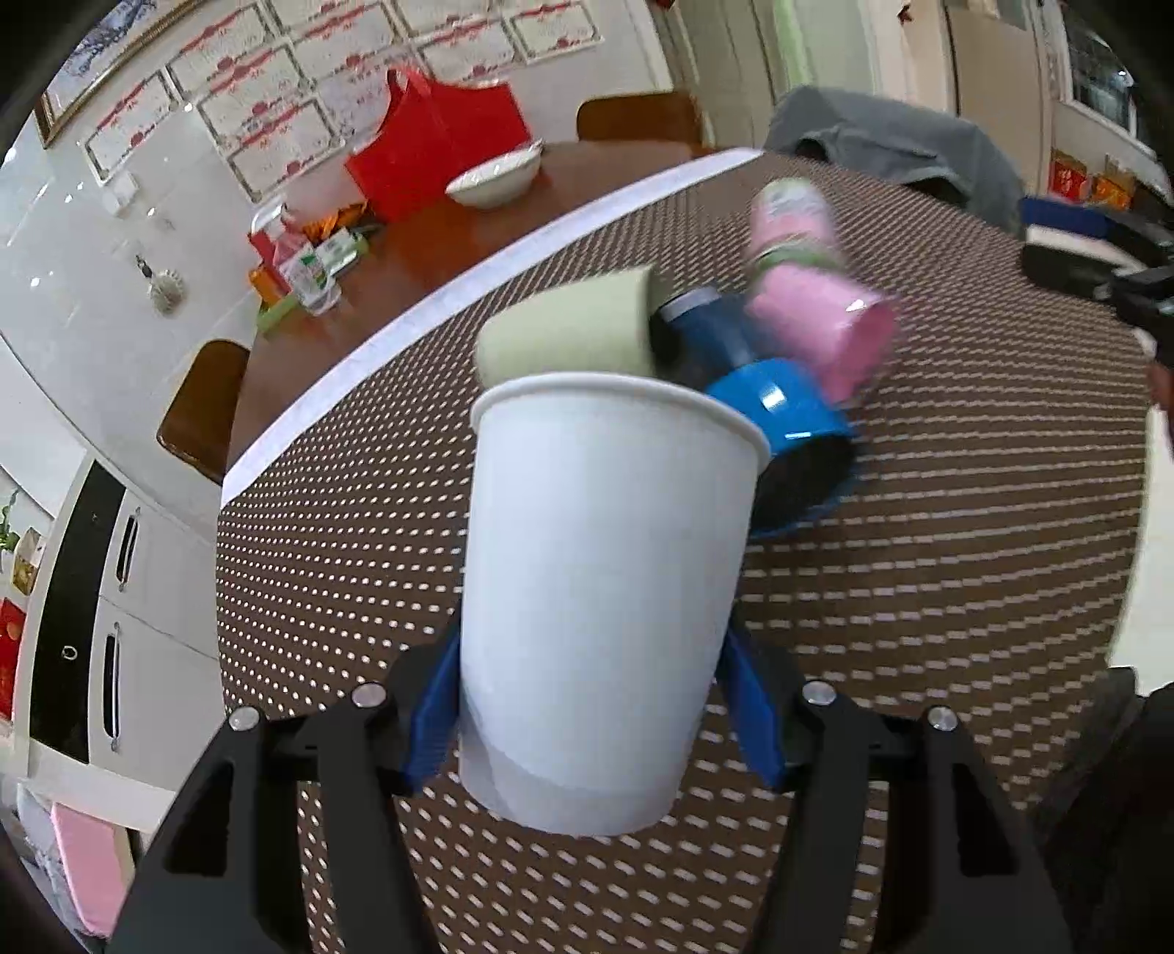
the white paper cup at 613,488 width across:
5.7 centimeters
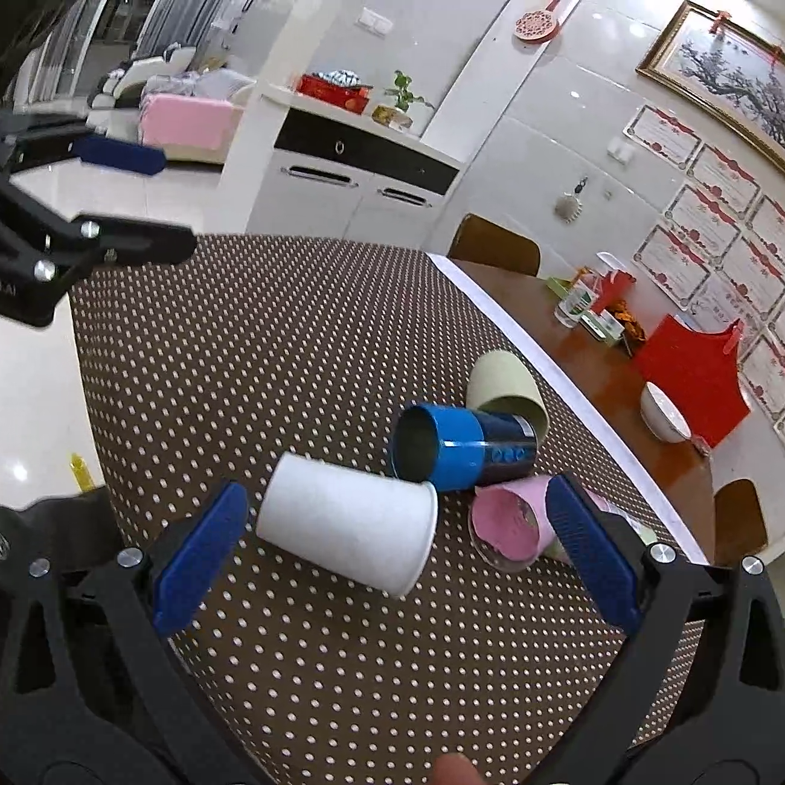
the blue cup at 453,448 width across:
6.1 centimeters
